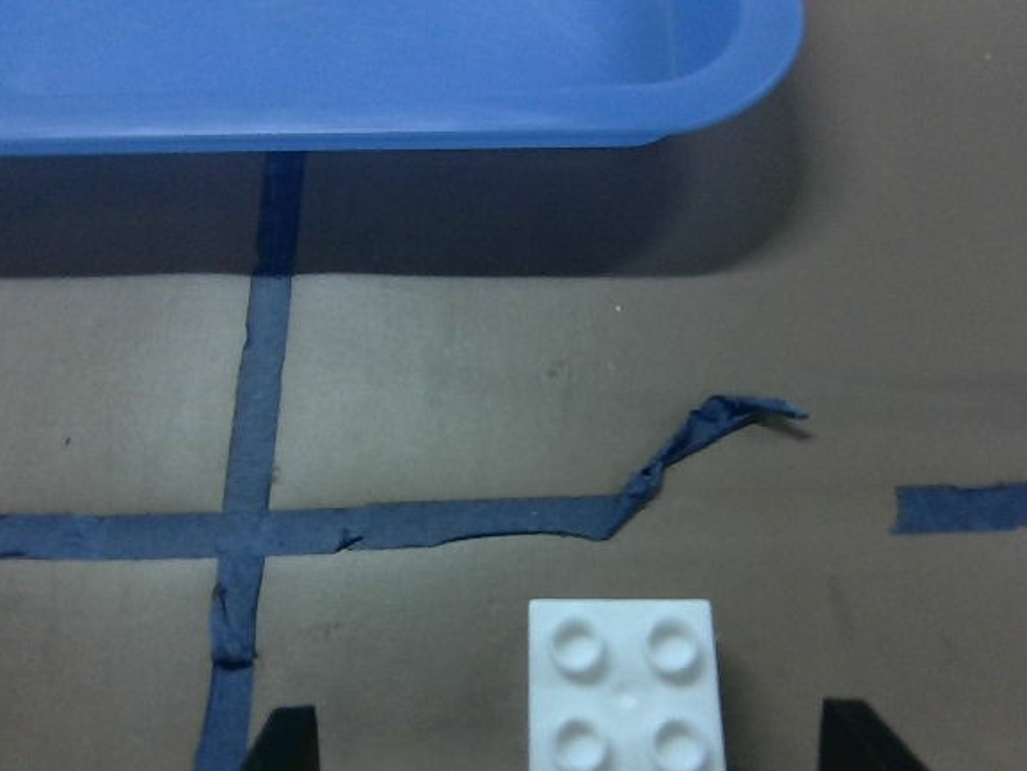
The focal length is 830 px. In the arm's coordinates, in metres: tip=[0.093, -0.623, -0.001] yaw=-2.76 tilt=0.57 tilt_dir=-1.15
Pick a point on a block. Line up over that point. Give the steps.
Block: pixel (624, 715)
Spot straight below the gripper: (563, 723)
Gap right in the image ≈ 0.010 m
Gap up in the image ≈ -0.002 m
Image right, in the arm's axes = (cos(yaw), sin(yaw)) = (cos(-2.76), sin(-2.76)) = (-0.928, -0.372)
Image up, in the arm's axes = (-sin(yaw), cos(yaw)) = (0.372, -0.928)
Move = gap right * image right + gap up * image up = 0.010 * (-0.928, -0.372) + (-0.002) * (0.372, -0.928) = (-0.010, -0.002) m
Target = tip + move = (0.093, -0.623) + (-0.010, -0.002) = (0.083, -0.625) m
Length of the move = sqrt((-0.010)^2 + (-0.002)^2) = 0.010 m
Lined up already (within 0.02 m)? 0.010 < 0.02, so yes
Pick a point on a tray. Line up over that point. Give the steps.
Tray: pixel (63, 75)
Spot straight below the gripper: (563, 723)
Gap right in the image ≈ -0.132 m
Gap up in the image ≈ 0.175 m
Image right, in the arm's axes = (cos(yaw), sin(yaw)) = (cos(-2.76), sin(-2.76)) = (-0.928, -0.372)
Image up, in the arm's axes = (-sin(yaw), cos(yaw)) = (0.372, -0.928)
Move = gap right * image right + gap up * image up = -0.132 * (-0.928, -0.372) + 0.175 * (0.372, -0.928) = (0.188, -0.113) m
Target = tip + move = (0.093, -0.623) + (0.188, -0.113) = (0.281, -0.736) m
Length of the move = sqrt(0.188^2 + (-0.113)^2) = 0.219 m
Lined up already (within 0.02 m)? 0.219 >= 0.02, so no
